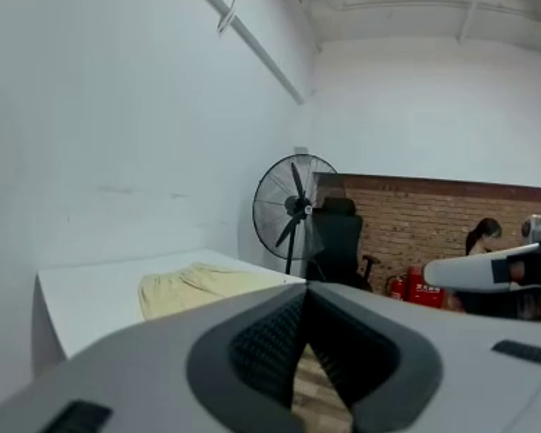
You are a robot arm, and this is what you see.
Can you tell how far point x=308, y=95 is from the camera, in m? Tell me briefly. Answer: Point x=308, y=95 has a depth from the camera of 1.900 metres.
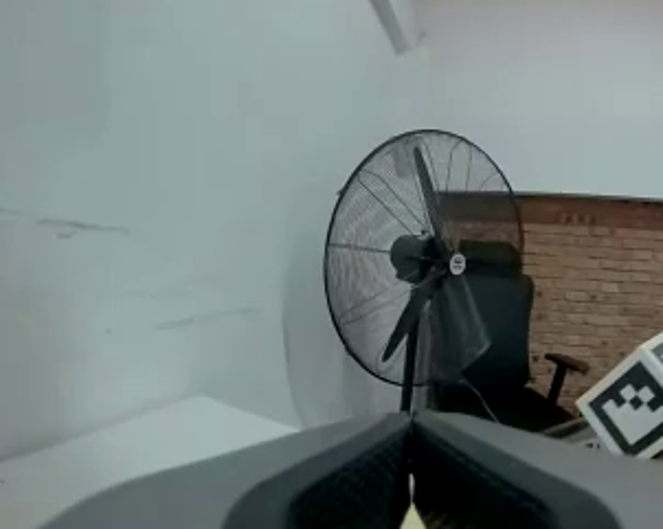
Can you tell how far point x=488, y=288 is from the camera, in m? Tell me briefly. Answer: Point x=488, y=288 has a depth from the camera of 1.260 metres.
